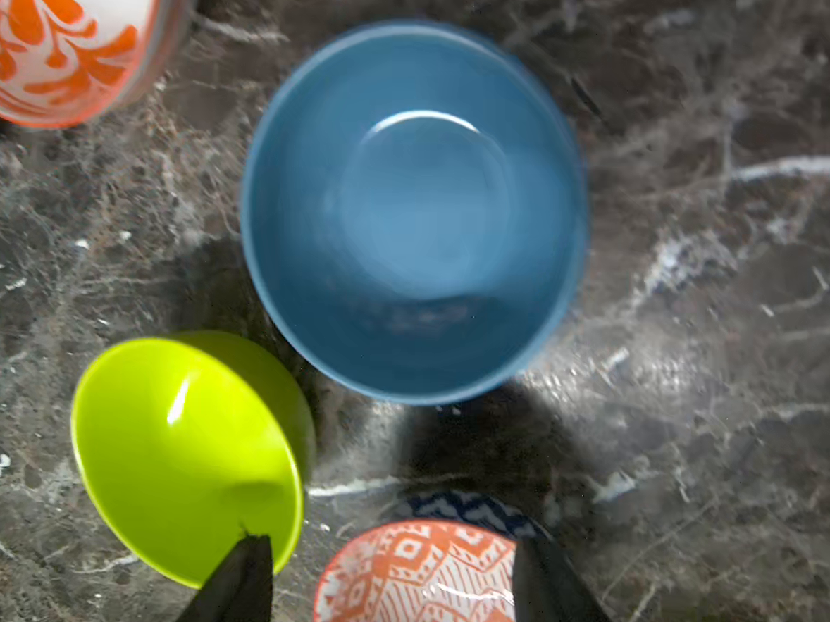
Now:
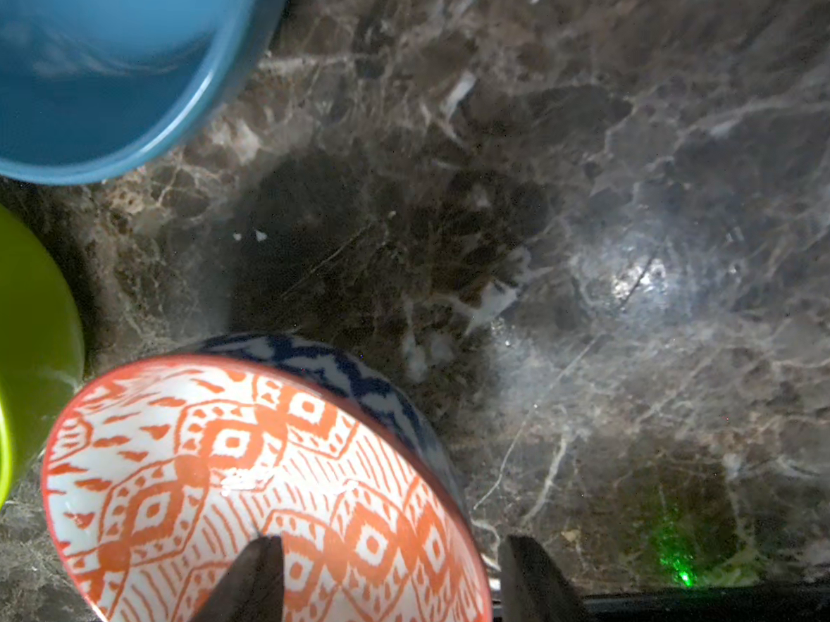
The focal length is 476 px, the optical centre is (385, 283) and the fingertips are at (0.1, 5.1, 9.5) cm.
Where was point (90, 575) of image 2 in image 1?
out of view
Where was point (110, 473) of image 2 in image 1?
[347, 568]
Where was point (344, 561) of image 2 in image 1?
out of view
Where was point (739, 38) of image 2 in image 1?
[802, 368]
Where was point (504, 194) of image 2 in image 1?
[636, 422]
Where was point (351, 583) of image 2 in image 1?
out of view
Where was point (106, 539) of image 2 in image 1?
[336, 613]
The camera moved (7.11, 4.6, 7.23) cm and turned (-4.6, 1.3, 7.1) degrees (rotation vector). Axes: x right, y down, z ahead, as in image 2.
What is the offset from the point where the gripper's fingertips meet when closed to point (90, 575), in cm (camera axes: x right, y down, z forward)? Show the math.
Match in image 1: out of view, so can't triangulate
Depth by eye ≈ 13.6 cm
Right of the camera ≈ -8.5 cm
Down from the camera ≈ 7.8 cm
Offset = (right, down, depth) − fingertips = (-8.5, 7.8, 13.6) − (0.1, 5.1, 9.5) = (-8.6, 2.7, 4.1) cm
Between the fingers? no
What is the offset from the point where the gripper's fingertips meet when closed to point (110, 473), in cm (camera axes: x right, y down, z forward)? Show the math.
Match in image 1: (347, 568)
Lens distortion: small
Corrected for the turn = (347, 568) rotated by (4.6, -1.3, -7.1) degrees = (370, 522)
Parallax in x = 370 − 110 = 260 px
Pixels from centre = 370 − 385 = -15 px
Depth = (focal length × move right − pixels from centre × move ahead) ÷ parallax = (476 × 7.11 − (-15) × 7.23) ÷ 260 = (3384.36 − (-108.45)) ÷ 260 = 3492.81 ÷ 260 = 13.4 cm
Right of the camera ≈ -7.8 cm
Down from the camera ≈ 5.0 cm
Offset = (right, down, depth) − fingertips = (-7.8, 5.0, 13.4) − (0.1, 5.1, 9.5) = (-7.9, -0.1, 3.9) cm
Between the fingers? no
